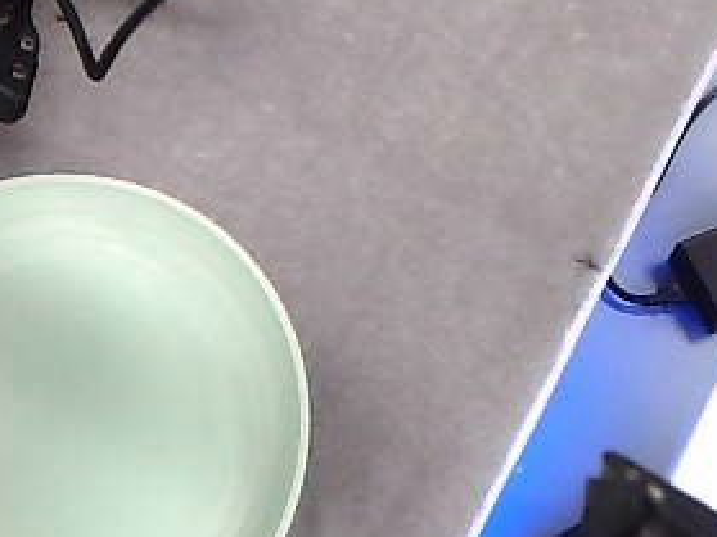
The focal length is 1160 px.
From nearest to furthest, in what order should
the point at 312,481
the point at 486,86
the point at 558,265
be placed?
the point at 312,481, the point at 558,265, the point at 486,86

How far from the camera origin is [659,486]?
0.122 m

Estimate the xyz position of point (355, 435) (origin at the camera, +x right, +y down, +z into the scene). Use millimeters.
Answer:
(-1, 62, 435)

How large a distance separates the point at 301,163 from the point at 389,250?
0.053 m

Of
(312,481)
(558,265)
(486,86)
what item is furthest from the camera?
(486,86)

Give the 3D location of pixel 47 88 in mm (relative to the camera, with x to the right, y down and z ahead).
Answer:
(-133, -77, 492)

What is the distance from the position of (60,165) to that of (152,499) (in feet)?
0.487

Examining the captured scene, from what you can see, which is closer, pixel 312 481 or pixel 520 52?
pixel 312 481

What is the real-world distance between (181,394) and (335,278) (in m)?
0.076

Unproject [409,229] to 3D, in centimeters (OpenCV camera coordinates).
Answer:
(2.0, -1.5, 46.5)

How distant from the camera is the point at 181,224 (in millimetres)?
441

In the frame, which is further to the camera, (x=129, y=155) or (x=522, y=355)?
(x=129, y=155)

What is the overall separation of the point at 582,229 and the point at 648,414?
2.794 ft

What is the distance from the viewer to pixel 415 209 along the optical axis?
468 mm

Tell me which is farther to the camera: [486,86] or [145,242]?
[486,86]

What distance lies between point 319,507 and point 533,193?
150 millimetres

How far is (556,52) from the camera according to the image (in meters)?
0.492

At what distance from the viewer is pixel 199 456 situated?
427 millimetres

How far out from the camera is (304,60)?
0.494 metres

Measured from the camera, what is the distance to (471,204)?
1.537ft

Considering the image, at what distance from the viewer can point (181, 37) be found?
500 mm

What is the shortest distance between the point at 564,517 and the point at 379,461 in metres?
0.822

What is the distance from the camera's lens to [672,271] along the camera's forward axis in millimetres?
1317
